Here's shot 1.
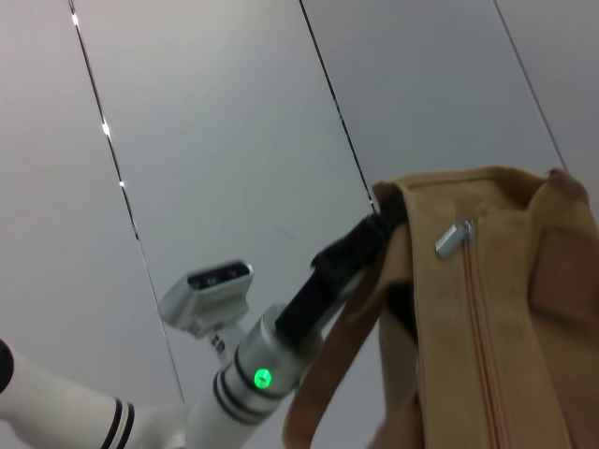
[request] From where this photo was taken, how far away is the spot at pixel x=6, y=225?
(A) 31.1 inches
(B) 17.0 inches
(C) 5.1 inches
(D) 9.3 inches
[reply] (A) 31.1 inches
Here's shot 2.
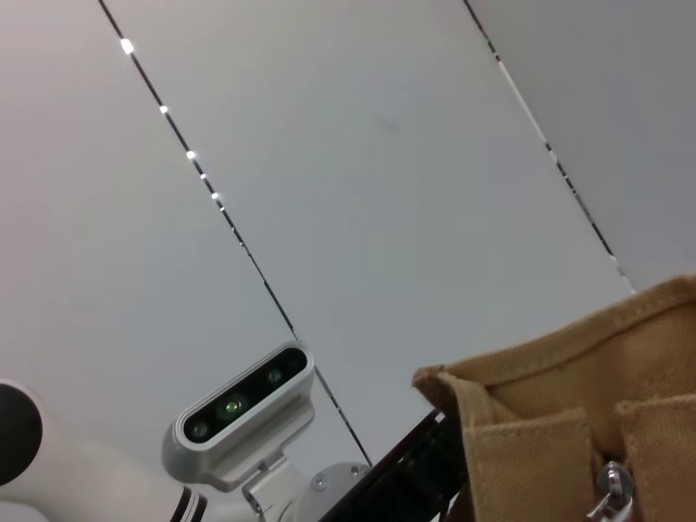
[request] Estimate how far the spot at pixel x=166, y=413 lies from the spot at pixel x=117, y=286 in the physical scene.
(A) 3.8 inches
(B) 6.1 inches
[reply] (B) 6.1 inches
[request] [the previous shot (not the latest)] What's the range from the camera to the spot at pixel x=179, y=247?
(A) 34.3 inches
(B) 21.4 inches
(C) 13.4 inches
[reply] (A) 34.3 inches
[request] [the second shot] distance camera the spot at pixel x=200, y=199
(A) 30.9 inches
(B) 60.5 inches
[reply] (A) 30.9 inches
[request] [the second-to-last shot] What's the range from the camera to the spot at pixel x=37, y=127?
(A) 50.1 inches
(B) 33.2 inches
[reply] (B) 33.2 inches
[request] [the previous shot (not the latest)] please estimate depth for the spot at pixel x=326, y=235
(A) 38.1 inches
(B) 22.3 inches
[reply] (A) 38.1 inches
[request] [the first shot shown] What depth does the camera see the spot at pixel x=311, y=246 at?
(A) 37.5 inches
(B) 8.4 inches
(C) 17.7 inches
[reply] (A) 37.5 inches
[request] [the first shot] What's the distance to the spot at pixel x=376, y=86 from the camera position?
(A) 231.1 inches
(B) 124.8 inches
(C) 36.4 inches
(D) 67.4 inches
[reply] (C) 36.4 inches
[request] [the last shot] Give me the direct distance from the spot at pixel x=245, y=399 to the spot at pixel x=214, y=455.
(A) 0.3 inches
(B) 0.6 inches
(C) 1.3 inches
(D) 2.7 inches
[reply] (C) 1.3 inches
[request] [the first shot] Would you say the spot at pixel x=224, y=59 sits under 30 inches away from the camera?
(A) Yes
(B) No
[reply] (B) No
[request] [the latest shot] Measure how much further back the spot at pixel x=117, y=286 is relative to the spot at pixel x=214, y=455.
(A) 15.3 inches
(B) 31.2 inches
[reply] (A) 15.3 inches
